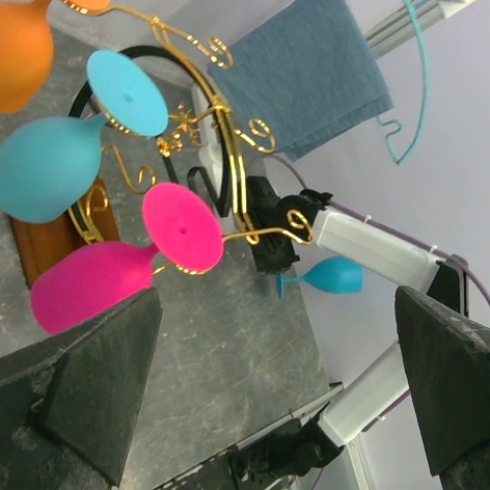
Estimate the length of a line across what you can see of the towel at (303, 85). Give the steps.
Physical size ≈ 20.4 cm
Endpoints: (268, 20), (331, 138)
Size in pixels = √((331 − 268)² + (138 − 20)²) = 134 px
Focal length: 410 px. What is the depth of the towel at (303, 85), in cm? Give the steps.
Depth = focal length × physical size / size in pixels = 410 × 20.4 / 134 = 62.4 cm
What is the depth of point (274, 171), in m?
1.07
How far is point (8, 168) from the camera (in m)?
0.35
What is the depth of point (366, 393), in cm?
56.0
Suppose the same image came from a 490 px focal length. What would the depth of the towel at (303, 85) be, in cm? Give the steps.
Depth = focal length × physical size / size in pixels = 490 × 20.4 / 134 = 74.6 cm
